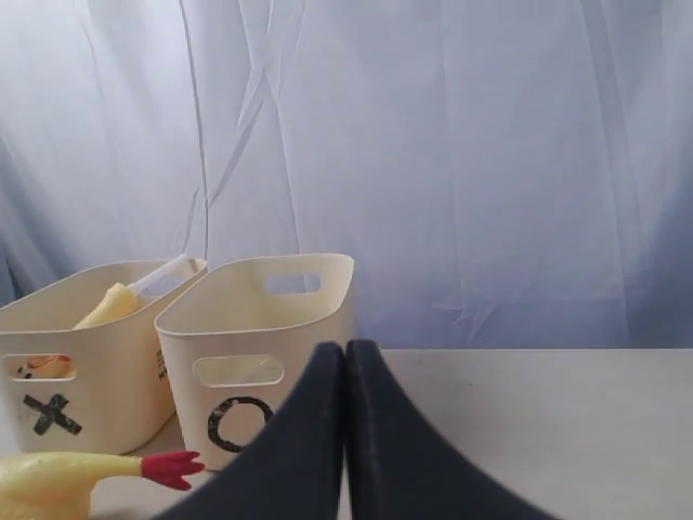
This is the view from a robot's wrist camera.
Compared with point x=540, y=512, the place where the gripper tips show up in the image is higher.
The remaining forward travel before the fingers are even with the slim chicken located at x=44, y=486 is 0.202 meters.
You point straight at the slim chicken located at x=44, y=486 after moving 0.214 meters to the left and 0.232 meters down.
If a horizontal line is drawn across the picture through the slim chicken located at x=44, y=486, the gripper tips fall above it.
